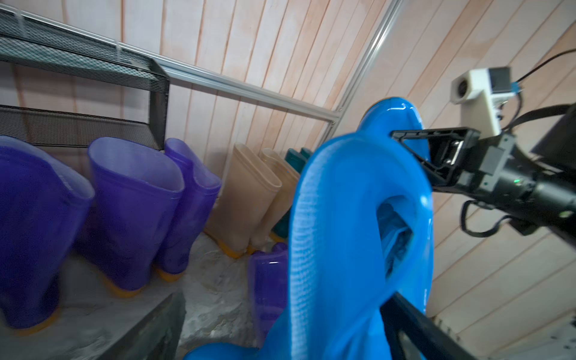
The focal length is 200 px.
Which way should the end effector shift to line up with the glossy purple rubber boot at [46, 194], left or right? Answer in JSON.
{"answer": "left"}
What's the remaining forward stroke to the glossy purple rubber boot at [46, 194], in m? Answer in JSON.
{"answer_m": 0.157}
